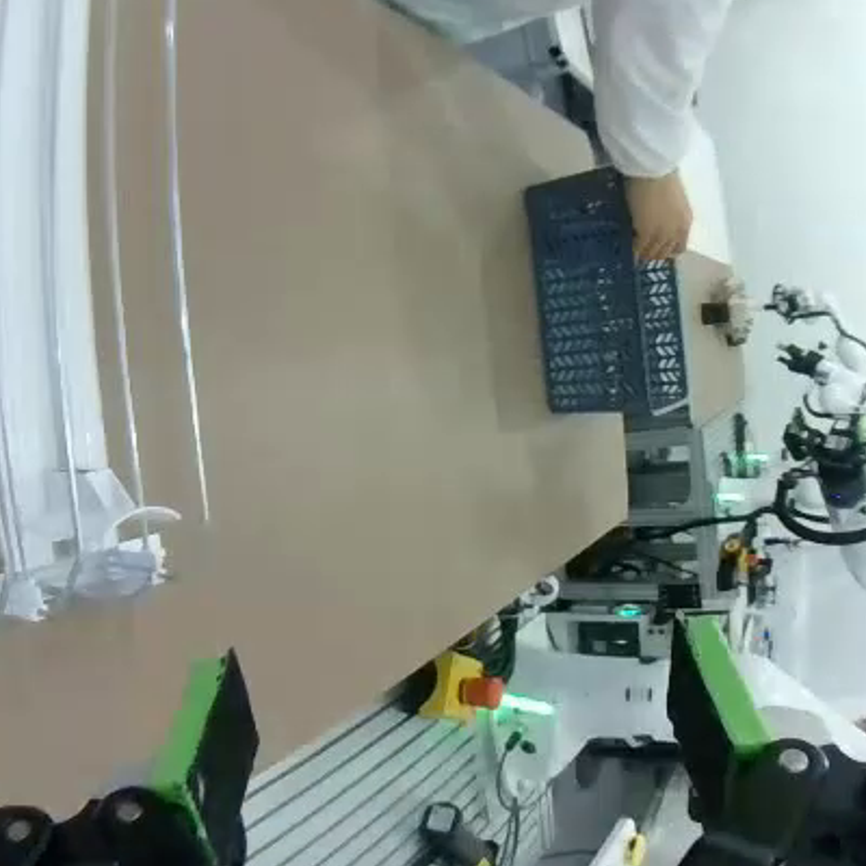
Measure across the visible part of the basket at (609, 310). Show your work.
Physical size ≈ 27.6 cm
Edge pixels: (592, 172), (620, 409)
Size in pixels = √((620 − 592)² + (409 − 172)²) = 239 px
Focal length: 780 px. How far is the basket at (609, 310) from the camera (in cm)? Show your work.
Distance = focal length × physical size / size in pixels = 780 × 27.6 / 239 = 90.1 cm
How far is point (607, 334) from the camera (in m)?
0.880
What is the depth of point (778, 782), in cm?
9.5
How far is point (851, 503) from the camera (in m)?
0.971
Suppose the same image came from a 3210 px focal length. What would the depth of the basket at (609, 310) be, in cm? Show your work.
Distance = focal length × physical size / size in pixels = 3210 × 27.6 / 239 = 370.7 cm
